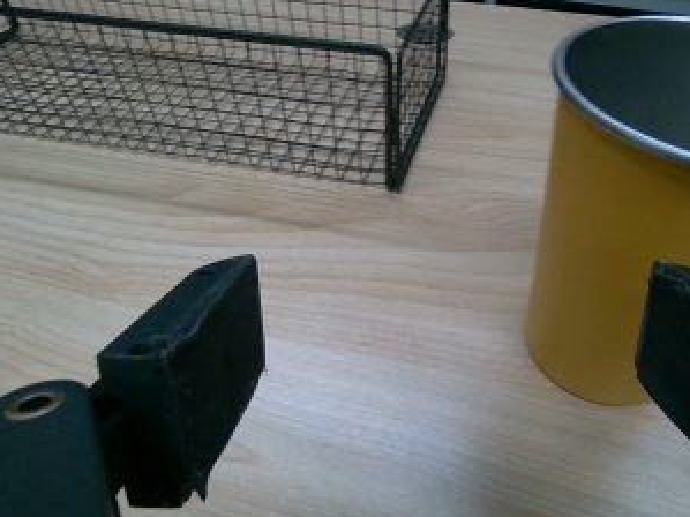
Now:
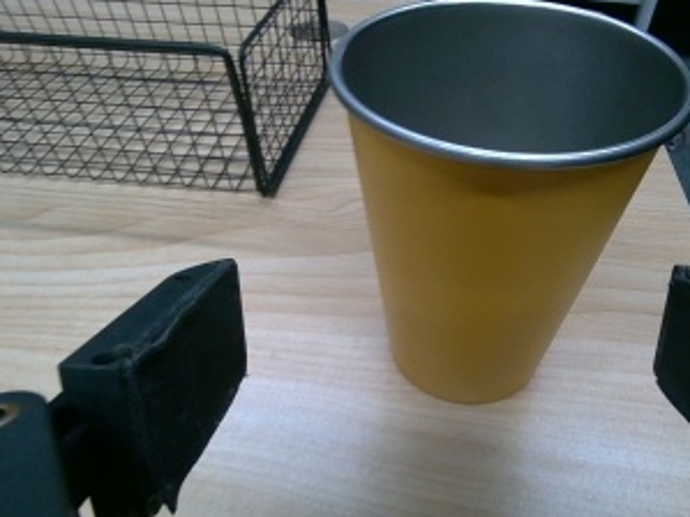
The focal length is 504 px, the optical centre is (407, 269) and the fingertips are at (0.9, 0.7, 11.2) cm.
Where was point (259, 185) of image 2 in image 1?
[390, 180]
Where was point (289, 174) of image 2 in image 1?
[411, 170]
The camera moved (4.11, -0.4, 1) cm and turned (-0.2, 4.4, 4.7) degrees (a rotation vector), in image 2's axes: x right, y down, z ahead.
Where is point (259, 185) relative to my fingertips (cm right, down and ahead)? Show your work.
Same point in image 1: (390, 180)
Lens distortion: small
Without the rotation = (390, 180) rotated by (0.2, -4.4, -4.7) degrees = (344, 181)
Parallax in x = 344 - 259 = 85 px
Pixels from centre = 344 - 407 = -63 px
Depth = (focal length × move right - pixels from centre × move ahead) / parallax = (504 × 4.11 - (-63) × 1) / 85 = (2071.44 - (-63)) / 85 = 2134.44 / 85 = 25.1 cm
Right of the camera = (x - centre x) × depth / focal length = (259 - 407) × 25.1 / 504 = -7.4 cm
Down from the camera = (y - centre y) × depth / focal length = (185 - 269) × 25.1 / 504 = -4.2 cm
Offset = (right, down, depth) - fingertips = (-7.4, -4.2, 25.1) - (0.9, 0.7, 11.2) = (-8.3, -4.9, 13.9) cm
Between the fingers? no
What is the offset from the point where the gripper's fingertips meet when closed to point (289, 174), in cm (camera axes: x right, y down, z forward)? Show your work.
Same point in image 1: (411, 170)
Lens distortion: small
Without the rotation = (411, 170) rotated by (0.2, -4.4, -4.7) degrees = (364, 169)
Parallax in x = 364 - 289 = 75 px
Pixels from centre = 364 - 407 = -43 px
Depth = (focal length × move right - pixels from centre × move ahead) / parallax = (504 × 4.11 - (-43) × 1) / 75 = (2071.44 - (-43)) / 75 = 2114.44 / 75 = 28.2 cm
Right of the camera = (x - centre x) × depth / focal length = (289 - 407) × 28.2 / 504 = -6.6 cm
Down from the camera = (y - centre y) × depth / focal length = (174 - 269) × 28.2 / 504 = -5.3 cm
Offset = (right, down, depth) - fingertips = (-6.6, -5.3, 28.2) - (0.9, 0.7, 11.2) = (-7.5, -6.0, 17.0) cm
Between the fingers? no
